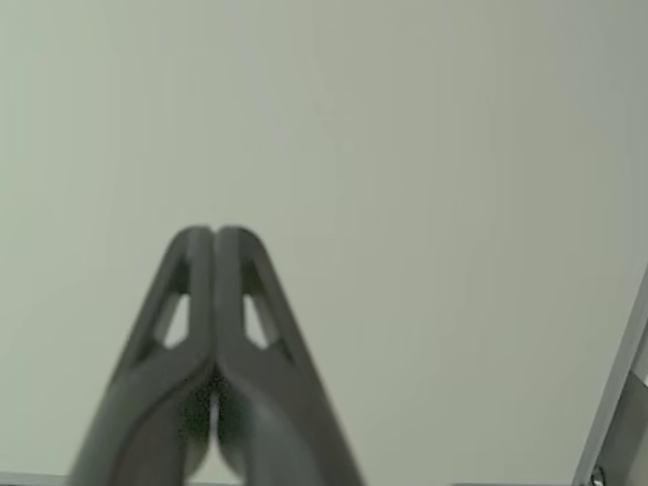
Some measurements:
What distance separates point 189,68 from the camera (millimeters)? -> 713 millimeters
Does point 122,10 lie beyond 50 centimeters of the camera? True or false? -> True
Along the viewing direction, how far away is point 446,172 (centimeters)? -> 79.7 centimeters
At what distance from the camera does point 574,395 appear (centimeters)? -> 97.7 centimeters
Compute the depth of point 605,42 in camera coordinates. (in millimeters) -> 738 millimeters
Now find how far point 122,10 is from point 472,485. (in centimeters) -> 76.2 centimeters
